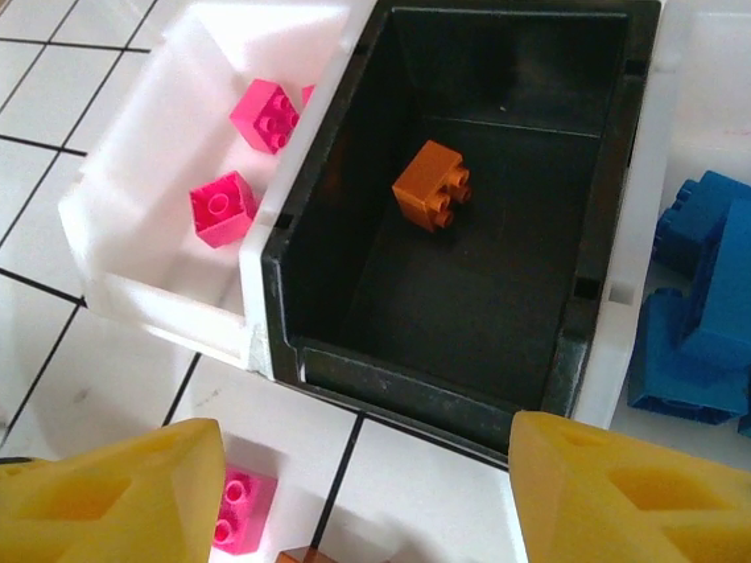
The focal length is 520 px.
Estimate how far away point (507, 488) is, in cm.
21.5
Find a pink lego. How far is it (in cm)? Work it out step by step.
Location: (222, 202)
Opposite edges: (194, 225), (252, 197)
Apparent size = √((252 − 194)² + (225 − 197)²) = 64 px
Physical size ≈ 3.6 cm
Depth = focal length × physical size ÷ apparent size = 520 × 3.6 ÷ 64 = 29.2 cm
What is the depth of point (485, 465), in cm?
22.1
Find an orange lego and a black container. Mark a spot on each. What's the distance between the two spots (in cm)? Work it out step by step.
Orange lego: at (433, 183), depth ≈ 24.6 cm
Black container: at (456, 328), depth ≈ 24.5 cm
Difference in the image plane ≈ 6.9 cm
Depth difference = 24.6 − 24.5 = 0.1 cm
Total distance = √(difference in the image plane² + depth difference²) = √(6.9² + 0.1²) = 6.9 cm
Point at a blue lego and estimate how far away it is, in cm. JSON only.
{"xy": [702, 202], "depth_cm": 20.4}
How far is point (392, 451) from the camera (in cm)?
23.4
